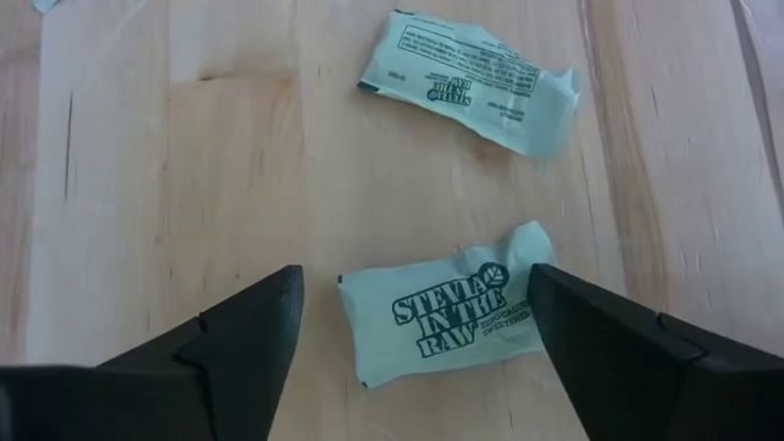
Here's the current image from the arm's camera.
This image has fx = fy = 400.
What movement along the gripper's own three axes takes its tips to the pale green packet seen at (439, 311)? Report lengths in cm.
It's 0.3 cm right, 0.5 cm down and 0.4 cm back.
